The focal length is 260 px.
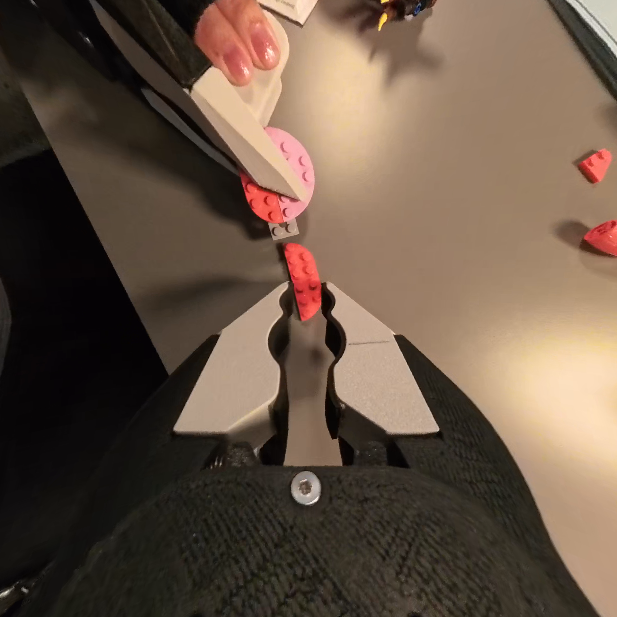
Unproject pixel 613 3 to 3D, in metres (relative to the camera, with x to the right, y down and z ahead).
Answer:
(0.196, -0.196, 0.166)

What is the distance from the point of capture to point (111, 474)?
0.056 meters

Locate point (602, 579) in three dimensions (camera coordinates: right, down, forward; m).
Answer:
(0.156, 0.144, 0.137)

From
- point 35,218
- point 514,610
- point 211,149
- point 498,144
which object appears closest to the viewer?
point 514,610

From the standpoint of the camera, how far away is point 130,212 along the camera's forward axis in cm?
16.1

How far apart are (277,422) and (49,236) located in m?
0.324

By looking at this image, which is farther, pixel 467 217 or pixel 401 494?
pixel 467 217

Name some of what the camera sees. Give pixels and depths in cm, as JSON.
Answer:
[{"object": "counter", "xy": [434, 233], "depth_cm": 15.9}, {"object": "red half-round studded plate", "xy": [303, 283], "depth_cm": 15.3}, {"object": "small grey two-stud plate", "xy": [283, 231], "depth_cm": 14.8}, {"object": "small red wedge plate", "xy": [596, 165], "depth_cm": 15.8}]

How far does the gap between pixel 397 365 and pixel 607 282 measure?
0.556 feet

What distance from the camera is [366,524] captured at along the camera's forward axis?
45mm

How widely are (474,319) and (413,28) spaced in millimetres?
196

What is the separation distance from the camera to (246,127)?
113 millimetres

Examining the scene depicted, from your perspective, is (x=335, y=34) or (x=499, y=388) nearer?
(x=499, y=388)

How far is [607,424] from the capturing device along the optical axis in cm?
14.6

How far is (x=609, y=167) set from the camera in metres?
0.161

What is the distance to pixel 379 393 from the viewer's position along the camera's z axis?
0.074 meters

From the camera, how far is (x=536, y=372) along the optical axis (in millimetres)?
149

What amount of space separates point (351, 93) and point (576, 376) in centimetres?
22.0
